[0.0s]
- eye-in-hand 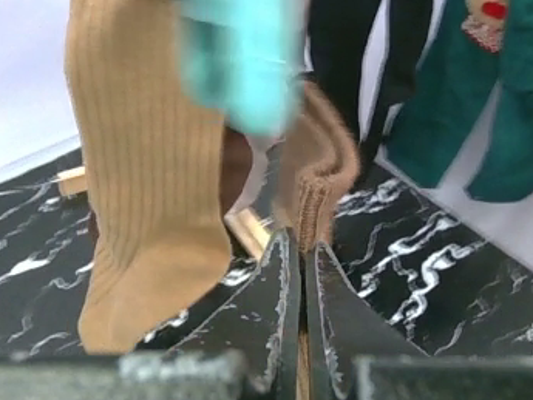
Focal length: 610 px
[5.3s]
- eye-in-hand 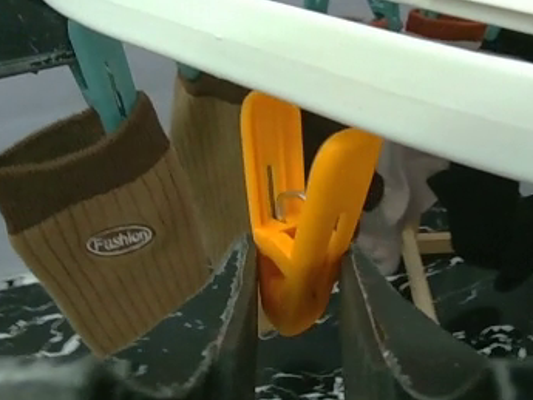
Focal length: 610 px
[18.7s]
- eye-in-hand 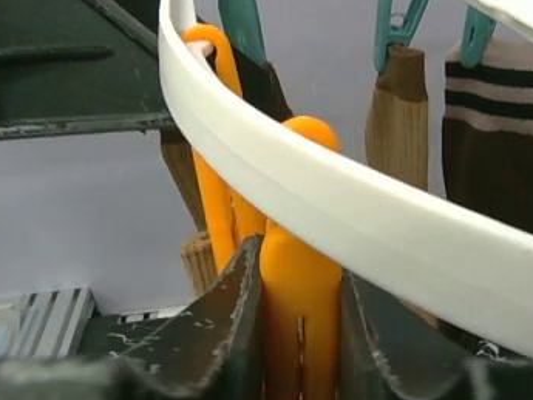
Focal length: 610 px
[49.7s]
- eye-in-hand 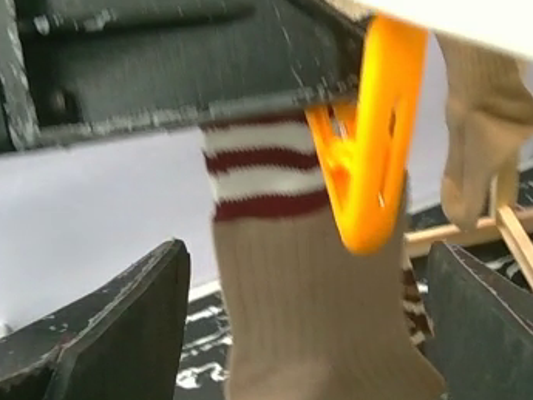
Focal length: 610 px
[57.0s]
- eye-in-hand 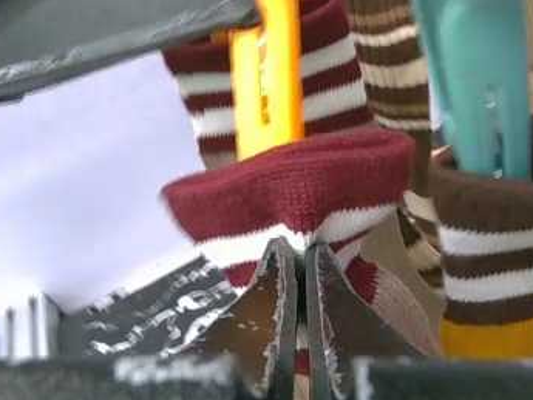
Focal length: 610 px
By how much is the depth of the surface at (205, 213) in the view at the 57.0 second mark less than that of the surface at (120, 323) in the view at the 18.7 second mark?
64.0 centimetres
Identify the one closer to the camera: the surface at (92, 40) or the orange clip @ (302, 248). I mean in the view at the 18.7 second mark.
The orange clip @ (302, 248)
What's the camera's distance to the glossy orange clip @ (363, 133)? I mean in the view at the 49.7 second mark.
About 12.9 centimetres
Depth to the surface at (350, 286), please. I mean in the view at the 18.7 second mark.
About 11.1 centimetres
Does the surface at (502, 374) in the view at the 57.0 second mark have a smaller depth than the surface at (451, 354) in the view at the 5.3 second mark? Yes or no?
Yes
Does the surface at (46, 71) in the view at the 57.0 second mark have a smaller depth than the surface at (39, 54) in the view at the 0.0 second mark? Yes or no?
Yes
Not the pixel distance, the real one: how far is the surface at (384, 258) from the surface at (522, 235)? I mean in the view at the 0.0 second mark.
About 16.4 centimetres
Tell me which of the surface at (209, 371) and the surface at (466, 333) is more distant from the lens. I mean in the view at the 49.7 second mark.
The surface at (209, 371)
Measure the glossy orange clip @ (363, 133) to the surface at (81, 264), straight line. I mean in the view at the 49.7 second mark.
About 61.7 centimetres
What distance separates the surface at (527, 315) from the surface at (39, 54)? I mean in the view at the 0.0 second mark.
About 58.3 centimetres
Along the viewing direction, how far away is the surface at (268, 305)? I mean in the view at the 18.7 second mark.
About 11.5 centimetres
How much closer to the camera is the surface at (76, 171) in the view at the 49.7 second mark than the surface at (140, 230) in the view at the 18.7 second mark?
13.9 centimetres
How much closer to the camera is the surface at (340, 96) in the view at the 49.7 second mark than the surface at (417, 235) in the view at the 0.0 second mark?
54.6 centimetres
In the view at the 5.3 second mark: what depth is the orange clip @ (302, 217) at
About 13.5 centimetres
